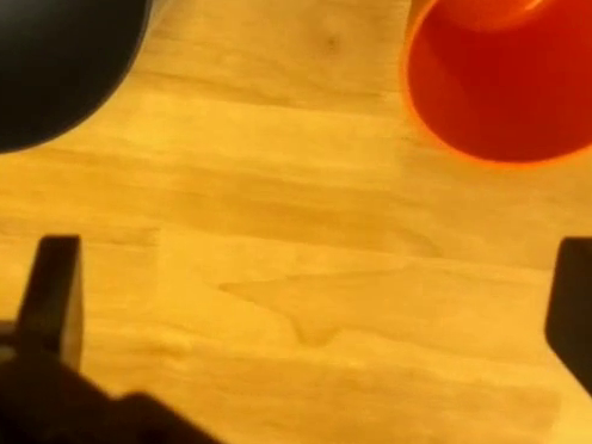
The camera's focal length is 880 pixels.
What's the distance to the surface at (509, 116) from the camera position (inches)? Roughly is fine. Looks like 12 in.
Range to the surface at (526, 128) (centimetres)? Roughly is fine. About 31 cm from the camera.
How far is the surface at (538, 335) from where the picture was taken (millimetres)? I'd estimate 472 mm.
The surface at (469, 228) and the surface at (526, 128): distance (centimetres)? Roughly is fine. The distance is about 13 cm.
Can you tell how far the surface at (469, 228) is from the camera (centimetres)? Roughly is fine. The depth is 43 cm.
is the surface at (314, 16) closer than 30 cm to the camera no
